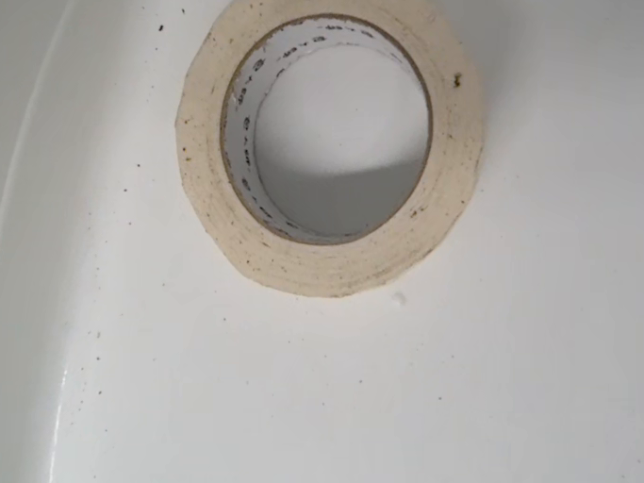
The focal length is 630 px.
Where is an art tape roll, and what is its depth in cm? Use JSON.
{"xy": [322, 8], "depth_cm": 24.5}
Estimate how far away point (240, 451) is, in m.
0.275
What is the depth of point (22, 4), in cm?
24.2
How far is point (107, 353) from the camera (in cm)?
29.1
